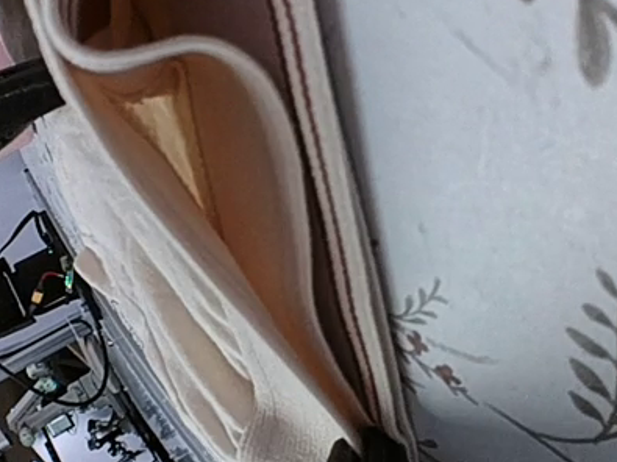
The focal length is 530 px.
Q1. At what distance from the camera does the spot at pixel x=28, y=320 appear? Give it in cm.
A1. 56.6 centimetres, roughly.

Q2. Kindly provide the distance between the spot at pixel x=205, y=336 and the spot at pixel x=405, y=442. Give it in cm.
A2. Looks like 6.2 centimetres.

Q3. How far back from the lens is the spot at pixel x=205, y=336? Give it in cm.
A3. The depth is 13.2 centimetres.

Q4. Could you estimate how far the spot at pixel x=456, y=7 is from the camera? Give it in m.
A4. I'd estimate 0.044 metres.

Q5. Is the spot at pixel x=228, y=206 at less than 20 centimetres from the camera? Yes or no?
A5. yes

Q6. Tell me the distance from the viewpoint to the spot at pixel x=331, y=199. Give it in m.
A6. Close to 0.072 metres.

